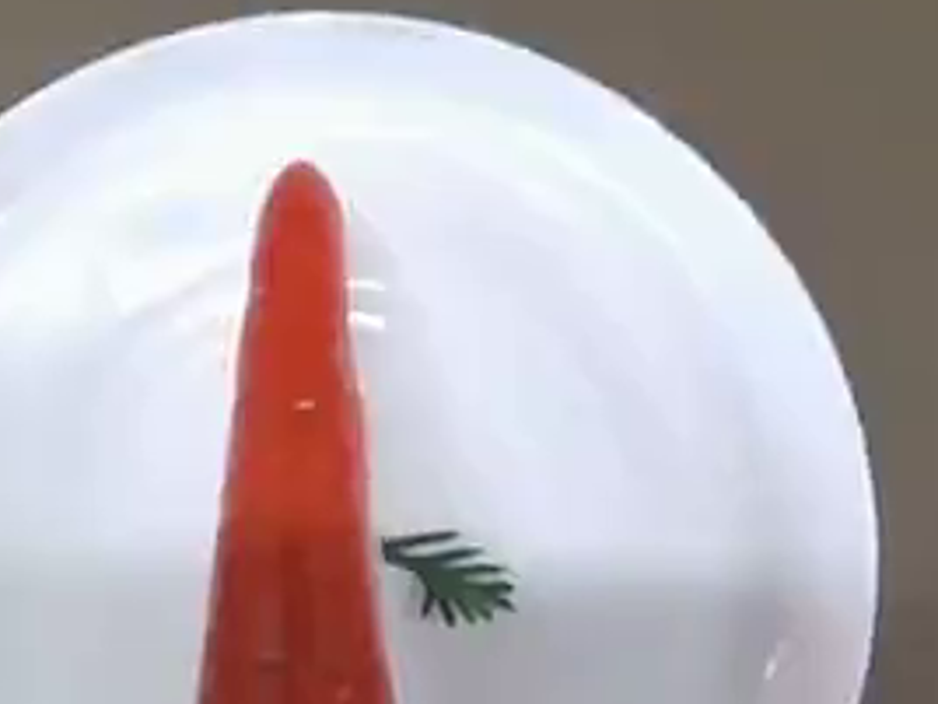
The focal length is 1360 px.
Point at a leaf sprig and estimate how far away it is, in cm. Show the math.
Pixel: (467, 586)
Edge pixels: (443, 529), (454, 623)
Span in the image = sqrt((454 - 443)**2 + (623 - 529)**2) = 95 px
Physical span ~ 1.7 cm
Distance from the camera = focal length * physical span / span in the image = 1360 * 1.7 / 95 = 24.3 cm
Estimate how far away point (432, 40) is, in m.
0.222
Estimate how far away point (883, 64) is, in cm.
24.4
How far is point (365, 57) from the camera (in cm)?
22.2
